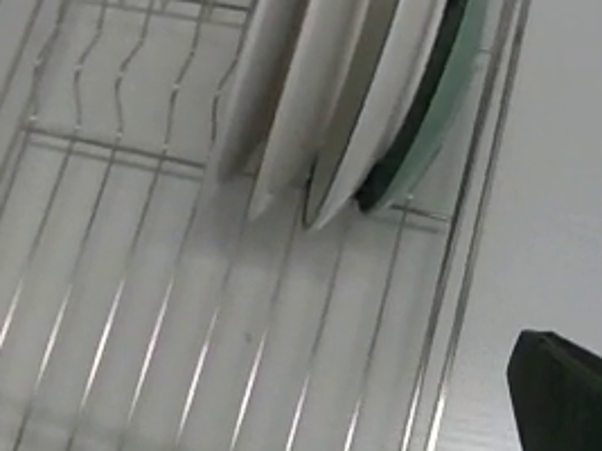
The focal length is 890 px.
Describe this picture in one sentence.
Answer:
Several plates, mostly white with a green one at the right, stand on edge in a metal wire rack on a pale surface.
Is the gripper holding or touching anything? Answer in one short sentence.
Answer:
No, the dark gripper part in view at the lower right isn't visibly holding or touching anything.
Which has the larger distance to the camera, the spot at (93, 416) or the plates at pixel (341, 32)?
Answer:
the spot at (93, 416)
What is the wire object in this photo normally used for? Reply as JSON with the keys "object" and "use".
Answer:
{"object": "dish rack", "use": "holding dishes upright while they dry or are stored"}
What depth would a depth sensor at the camera report for the spot at (510, 1) (centimeters)?
Answer:
55.7 cm
what's the real distance the spot at (249, 16) to the plates at pixel (341, 32)
Report lengths in centimeters.
Answer:
20.9 cm
